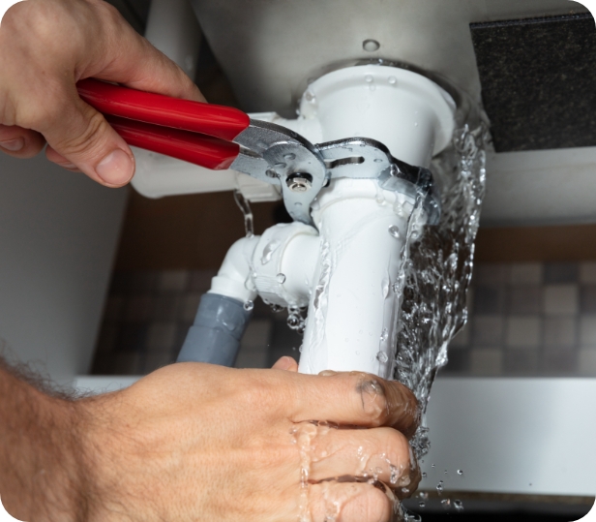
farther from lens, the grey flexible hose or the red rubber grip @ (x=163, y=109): grey flexible hose
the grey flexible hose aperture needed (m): 0.025
